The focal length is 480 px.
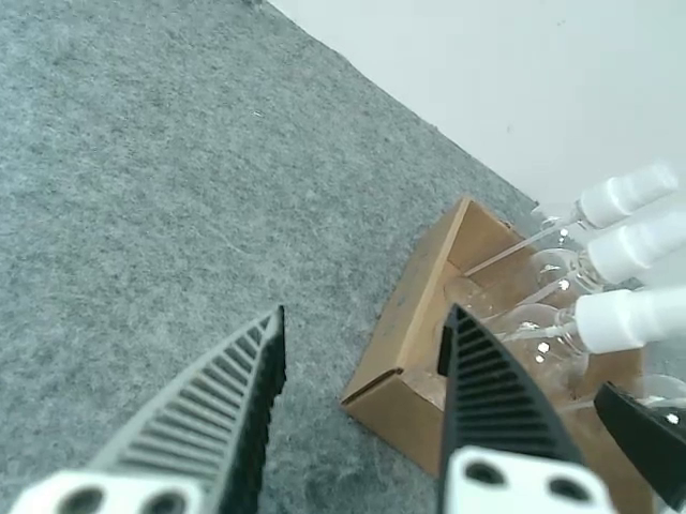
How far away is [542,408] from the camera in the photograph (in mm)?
93

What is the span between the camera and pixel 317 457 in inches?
8.46

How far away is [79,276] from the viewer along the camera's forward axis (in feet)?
0.695

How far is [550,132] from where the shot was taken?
0.439 metres

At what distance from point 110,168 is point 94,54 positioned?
0.286 ft

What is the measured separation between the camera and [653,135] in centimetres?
40.8

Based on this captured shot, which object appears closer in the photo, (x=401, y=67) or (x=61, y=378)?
(x=61, y=378)

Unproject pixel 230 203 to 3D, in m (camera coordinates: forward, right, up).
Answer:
(0.268, -0.061, 0.031)

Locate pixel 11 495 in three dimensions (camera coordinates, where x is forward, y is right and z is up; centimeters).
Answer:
(16.3, -11.2, -8.0)

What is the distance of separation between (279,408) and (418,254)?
0.424 ft

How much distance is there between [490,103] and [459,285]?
215 mm

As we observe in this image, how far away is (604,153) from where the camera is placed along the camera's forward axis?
0.433 m

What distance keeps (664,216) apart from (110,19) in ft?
1.068

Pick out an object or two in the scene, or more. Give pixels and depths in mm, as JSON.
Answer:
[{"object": "box", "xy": [413, 321], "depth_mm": 218}]

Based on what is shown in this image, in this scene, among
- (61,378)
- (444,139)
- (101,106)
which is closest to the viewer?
(61,378)

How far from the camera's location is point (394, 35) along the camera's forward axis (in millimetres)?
436

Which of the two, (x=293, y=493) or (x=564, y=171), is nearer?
(x=293, y=493)

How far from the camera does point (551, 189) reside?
18.51 inches
